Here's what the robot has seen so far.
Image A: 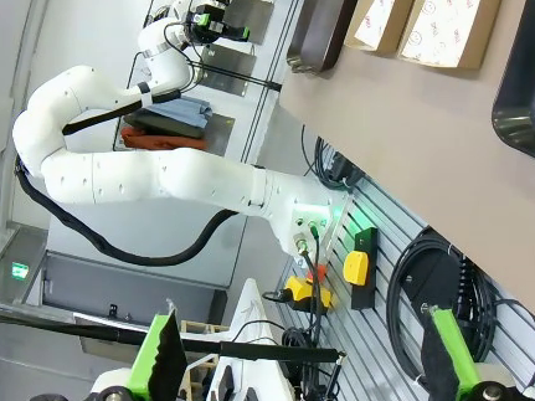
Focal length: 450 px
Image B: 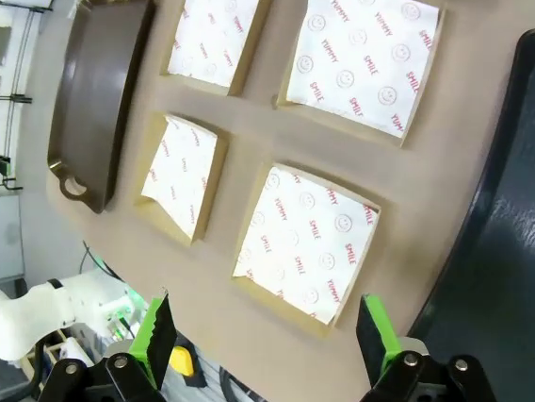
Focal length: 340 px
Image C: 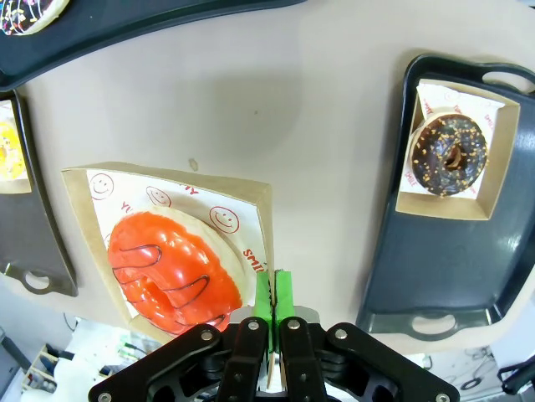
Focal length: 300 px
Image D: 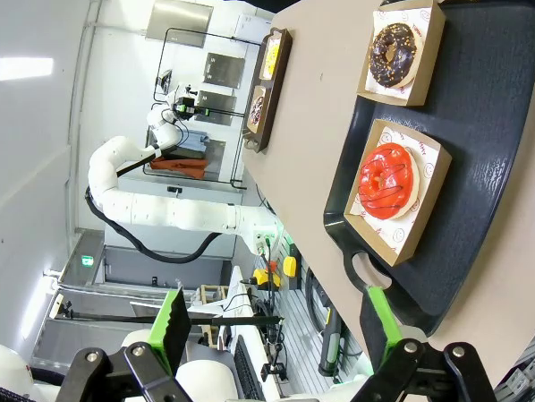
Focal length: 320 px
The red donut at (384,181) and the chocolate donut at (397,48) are 0.17 m apart.
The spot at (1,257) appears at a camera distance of 2.13 m.
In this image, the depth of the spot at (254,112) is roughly 1.05 m.
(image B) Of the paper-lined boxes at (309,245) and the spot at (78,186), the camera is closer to the paper-lined boxes at (309,245).
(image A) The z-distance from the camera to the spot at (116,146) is 4.23 m.
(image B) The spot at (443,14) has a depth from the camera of 0.25 m.
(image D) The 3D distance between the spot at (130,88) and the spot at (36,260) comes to 2.55 m.
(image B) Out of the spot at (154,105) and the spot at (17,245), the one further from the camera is the spot at (17,245).
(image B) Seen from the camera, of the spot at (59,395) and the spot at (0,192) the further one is the spot at (0,192).
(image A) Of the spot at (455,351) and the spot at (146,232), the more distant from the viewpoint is the spot at (146,232).
